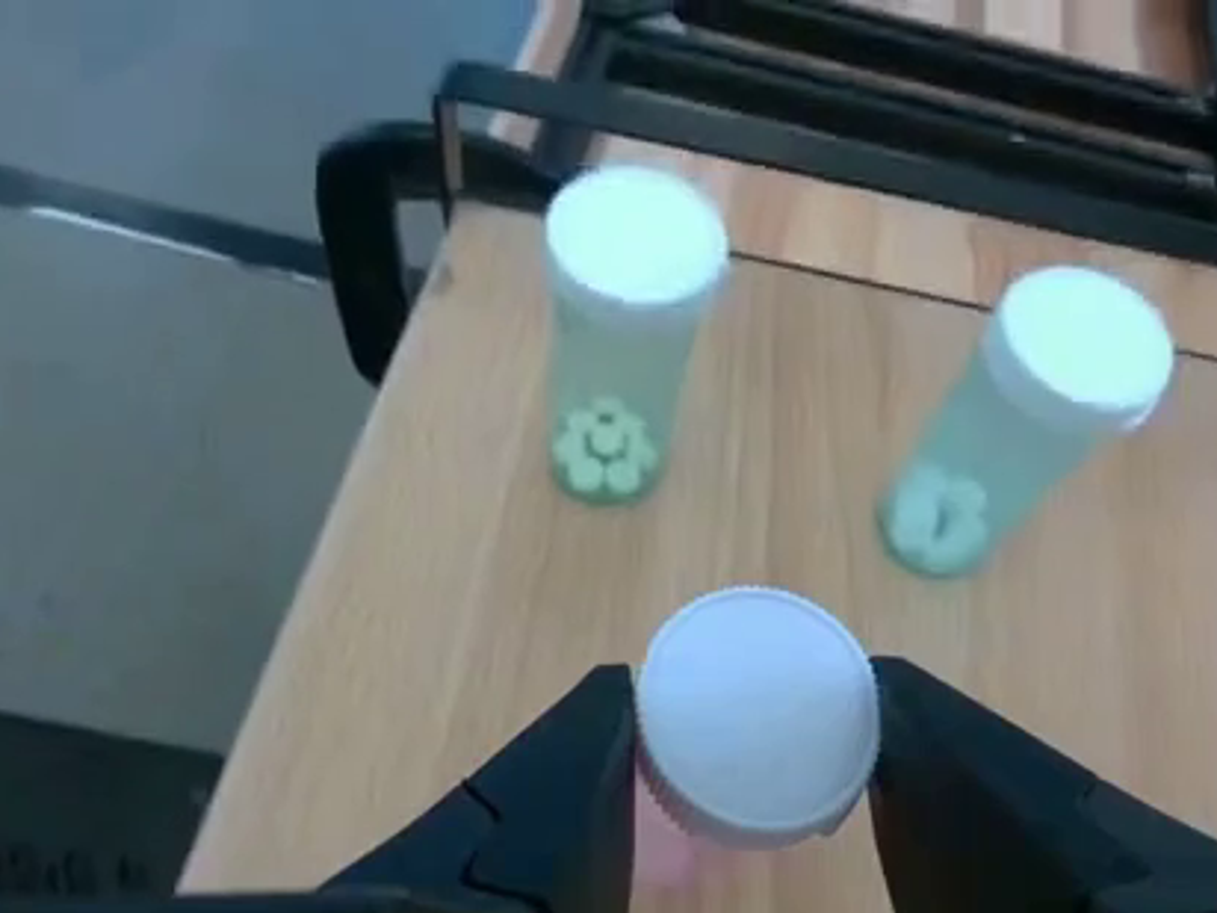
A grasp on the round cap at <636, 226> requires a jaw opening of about 2.6 cm.
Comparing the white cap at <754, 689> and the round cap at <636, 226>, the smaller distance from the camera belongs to the white cap.
